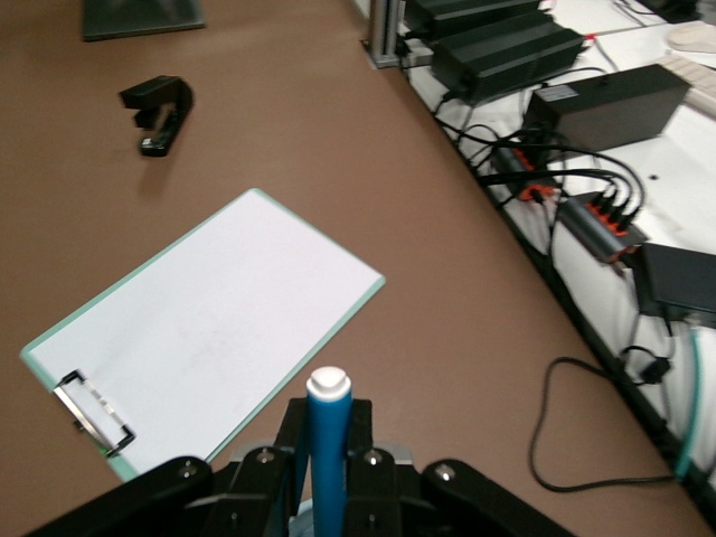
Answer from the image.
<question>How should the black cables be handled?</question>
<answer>Move them gently and avoid pulling on them, so that nothing gets unplugged.</answer>
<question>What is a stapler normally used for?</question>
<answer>It is used to fasten sheets of paper together with staples.</answer>
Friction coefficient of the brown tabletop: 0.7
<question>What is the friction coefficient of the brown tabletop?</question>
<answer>The friction coefficient of the brown tabletop is 0.7.</answer>
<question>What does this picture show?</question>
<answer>A robot gripper holds a blue object with a white top over a brown table with a clipboard of white paper and a black stapler, beside a white surface with black boxes and cables.</answer>
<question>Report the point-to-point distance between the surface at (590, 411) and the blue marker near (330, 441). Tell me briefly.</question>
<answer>Around 36.1 cm, point to point.</answer>
